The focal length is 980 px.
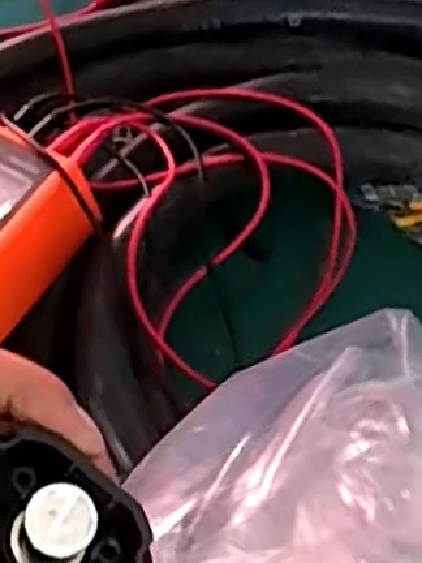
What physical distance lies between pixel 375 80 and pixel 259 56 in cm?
8.1

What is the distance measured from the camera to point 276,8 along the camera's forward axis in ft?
2.236

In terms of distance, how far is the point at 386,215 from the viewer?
671mm

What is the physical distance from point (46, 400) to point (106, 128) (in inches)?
15.36

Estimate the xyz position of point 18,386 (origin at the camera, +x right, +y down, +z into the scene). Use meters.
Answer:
(-0.048, 0.026, 0.243)

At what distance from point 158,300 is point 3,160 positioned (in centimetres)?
12.3

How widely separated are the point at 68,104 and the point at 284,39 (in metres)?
0.156

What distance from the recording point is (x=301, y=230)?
654mm

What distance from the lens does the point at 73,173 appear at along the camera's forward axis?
1.874 feet

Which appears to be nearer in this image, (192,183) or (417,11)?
(192,183)

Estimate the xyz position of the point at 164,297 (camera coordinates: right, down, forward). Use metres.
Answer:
(-0.027, 0.010, 0.569)

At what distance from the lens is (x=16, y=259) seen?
0.557 meters

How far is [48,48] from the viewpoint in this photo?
64.8 cm

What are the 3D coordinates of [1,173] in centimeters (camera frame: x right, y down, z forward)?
(-12.1, -6.2, 57.0)

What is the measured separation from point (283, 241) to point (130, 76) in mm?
160

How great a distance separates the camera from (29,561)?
25.0 centimetres

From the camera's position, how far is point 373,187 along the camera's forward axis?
66.5cm

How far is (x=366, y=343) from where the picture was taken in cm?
54.2

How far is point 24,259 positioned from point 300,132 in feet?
0.656
